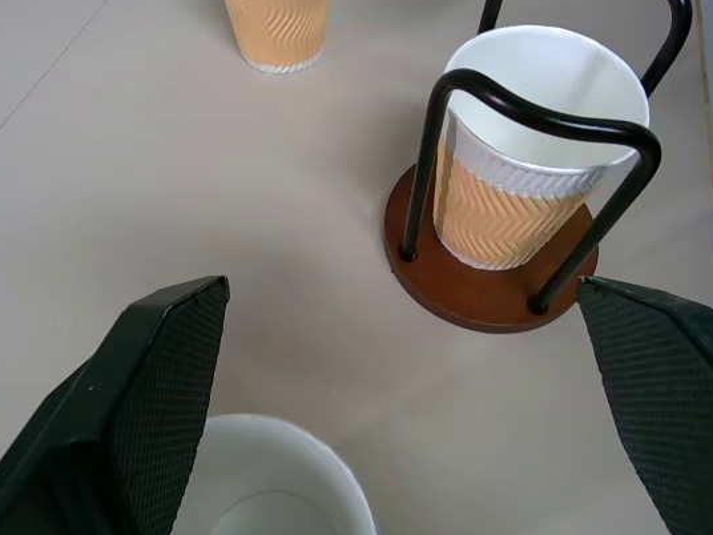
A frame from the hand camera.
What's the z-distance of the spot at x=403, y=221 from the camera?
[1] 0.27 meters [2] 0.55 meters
[1] 0.27 meters
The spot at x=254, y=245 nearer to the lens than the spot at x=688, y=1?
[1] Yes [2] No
[2] No
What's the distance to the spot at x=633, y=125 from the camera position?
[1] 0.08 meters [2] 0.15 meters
[2] 0.15 meters
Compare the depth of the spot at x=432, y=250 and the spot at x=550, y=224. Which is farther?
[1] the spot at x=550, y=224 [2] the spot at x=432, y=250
[2] the spot at x=432, y=250
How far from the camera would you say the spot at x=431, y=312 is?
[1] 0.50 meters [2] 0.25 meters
[2] 0.25 meters
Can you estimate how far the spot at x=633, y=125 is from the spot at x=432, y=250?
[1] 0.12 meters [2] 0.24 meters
[1] 0.12 meters
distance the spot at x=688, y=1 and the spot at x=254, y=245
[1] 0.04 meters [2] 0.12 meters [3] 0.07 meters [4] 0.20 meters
[4] 0.20 meters
